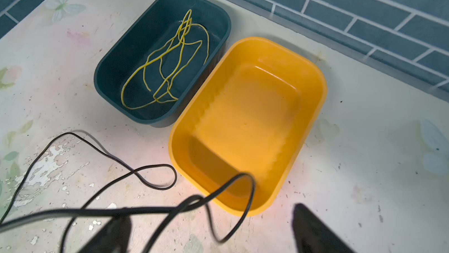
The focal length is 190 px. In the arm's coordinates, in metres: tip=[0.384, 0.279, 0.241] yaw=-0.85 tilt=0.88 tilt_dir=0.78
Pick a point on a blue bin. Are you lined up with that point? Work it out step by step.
Blue bin: at (153, 29)
Spot straight below the gripper: (216, 203)
Error right in the picture ≈ -0.125 m
Error up in the picture ≈ 0.302 m
Picture right, in the arm's axes = (cos(yaw), sin(yaw)) = (cos(-0.85), sin(-0.85)) = (0.660, -0.751)
Picture up, in the arm's axes = (-sin(yaw), cos(yaw)) = (0.751, 0.660)
Move = error right * picture right + error up * picture up = -0.125 * (0.660, -0.751) + 0.302 * (0.751, 0.660) = (0.144, 0.293) m
Target = tip + move = (0.384, 0.279) + (0.144, 0.293) = (0.528, 0.572) m
Distance to move = sqrt(0.144^2 + 0.293^2) = 0.326 m
Lined up (within 0.02 m)? 0.326 >= 0.02, so no
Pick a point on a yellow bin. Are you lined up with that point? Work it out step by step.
Yellow bin: at (243, 125)
Spot straight below the gripper: (216, 203)
Error right in the picture ≈ 0.047 m
Error up in the picture ≈ 0.114 m
Picture right, in the arm's axes = (cos(yaw), sin(yaw)) = (cos(-0.85), sin(-0.85)) = (0.660, -0.751)
Picture up, in the arm's axes = (-sin(yaw), cos(yaw)) = (0.751, 0.660)
Move = error right * picture right + error up * picture up = 0.047 * (0.660, -0.751) + 0.114 * (0.751, 0.660) = (0.117, 0.040) m
Target = tip + move = (0.384, 0.279) + (0.117, 0.040) = (0.501, 0.319) m
Distance to move = sqrt(0.117^2 + 0.040^2) = 0.124 m
Lined up (within 0.02 m)? 0.124 >= 0.02, so no
